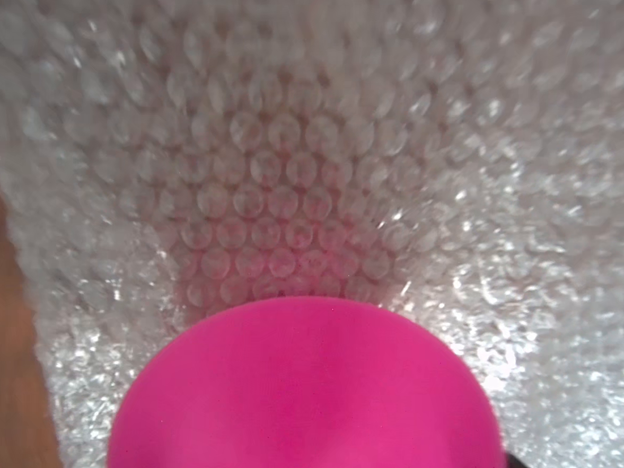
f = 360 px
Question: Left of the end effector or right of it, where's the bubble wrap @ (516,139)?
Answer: Right

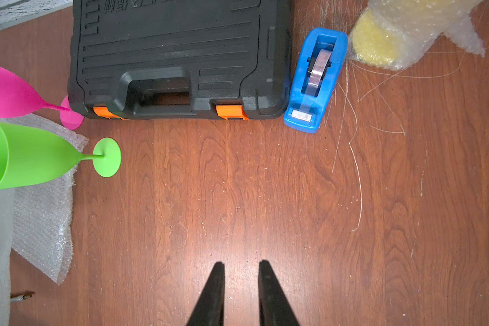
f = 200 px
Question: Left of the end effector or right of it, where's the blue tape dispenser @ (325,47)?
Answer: Right

